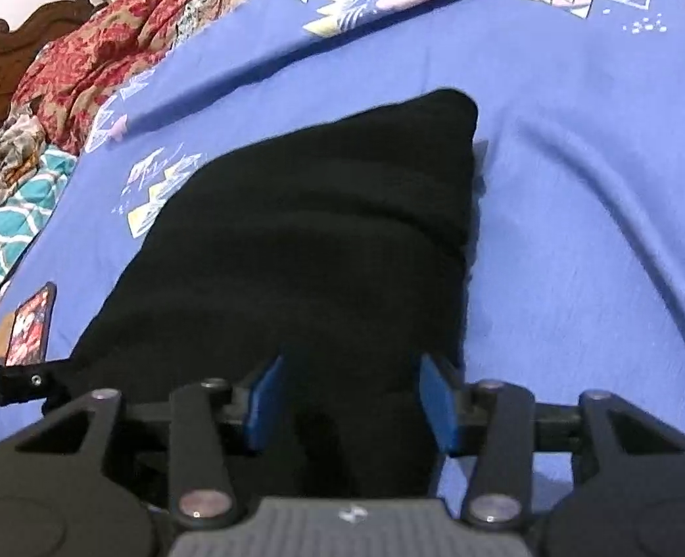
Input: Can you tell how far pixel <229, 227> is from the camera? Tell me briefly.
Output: About 9.9 inches.
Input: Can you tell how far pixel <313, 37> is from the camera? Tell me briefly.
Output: About 22.6 inches.
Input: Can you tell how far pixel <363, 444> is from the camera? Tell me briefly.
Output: About 6.5 inches.
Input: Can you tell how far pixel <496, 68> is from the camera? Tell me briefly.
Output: About 13.4 inches.
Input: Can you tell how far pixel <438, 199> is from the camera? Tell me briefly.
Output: About 8.8 inches.
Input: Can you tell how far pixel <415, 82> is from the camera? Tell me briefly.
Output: About 15.8 inches.
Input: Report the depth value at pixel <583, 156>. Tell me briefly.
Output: Depth: 8.5 inches.
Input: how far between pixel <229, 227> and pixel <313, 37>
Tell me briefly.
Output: I'd say 16.9 inches.
